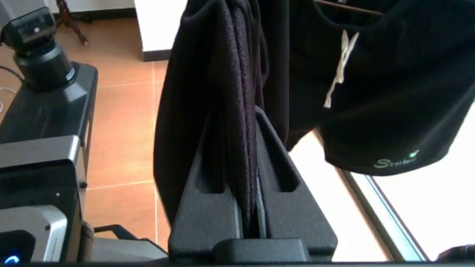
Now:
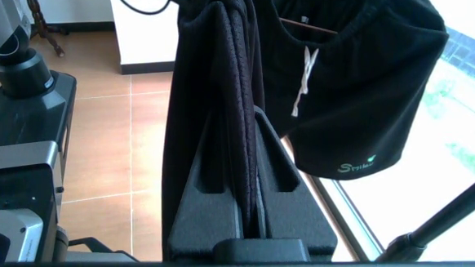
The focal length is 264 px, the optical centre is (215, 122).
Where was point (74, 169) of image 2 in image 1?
[100, 156]
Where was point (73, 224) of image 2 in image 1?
[100, 211]
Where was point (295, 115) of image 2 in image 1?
[327, 106]
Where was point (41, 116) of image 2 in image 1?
[63, 109]
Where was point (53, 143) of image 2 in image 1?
[75, 137]
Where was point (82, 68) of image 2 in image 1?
[106, 56]
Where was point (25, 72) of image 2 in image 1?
[46, 64]
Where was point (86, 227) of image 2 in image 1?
[112, 213]
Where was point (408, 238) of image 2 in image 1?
[466, 251]
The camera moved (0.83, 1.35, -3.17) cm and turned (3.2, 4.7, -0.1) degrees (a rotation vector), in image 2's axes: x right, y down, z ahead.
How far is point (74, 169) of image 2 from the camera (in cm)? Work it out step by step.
Match in image 1: (100, 156)
Lens distortion: small
Corrected for the turn = (100, 156) rotated by (-3.2, -4.7, 0.1) degrees = (72, 173)
Disparity in y = 173 - 169 = 4 px, too small to triangulate
Depth by eye ≈ 130.8 cm
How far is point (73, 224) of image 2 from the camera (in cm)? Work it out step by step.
Match in image 1: (100, 211)
Lens distortion: small
Corrected for the turn = (100, 211) rotated by (-3.2, -4.7, 0.1) degrees = (70, 232)
Disparity in y = 232 - 224 = 8 px, too small to triangulate
Depth by eye ≈ 110.5 cm
